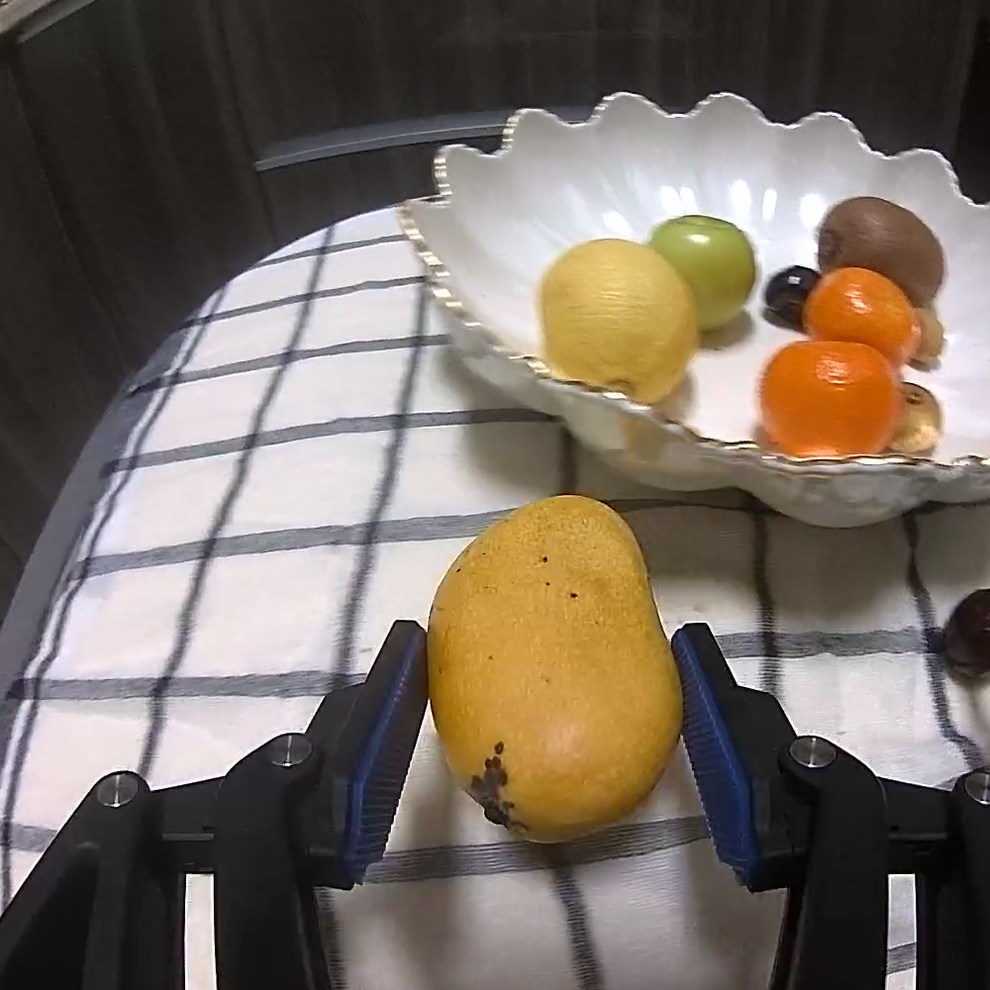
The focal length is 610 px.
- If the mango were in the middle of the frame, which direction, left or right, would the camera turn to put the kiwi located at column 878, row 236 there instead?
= right
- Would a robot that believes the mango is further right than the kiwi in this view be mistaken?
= yes
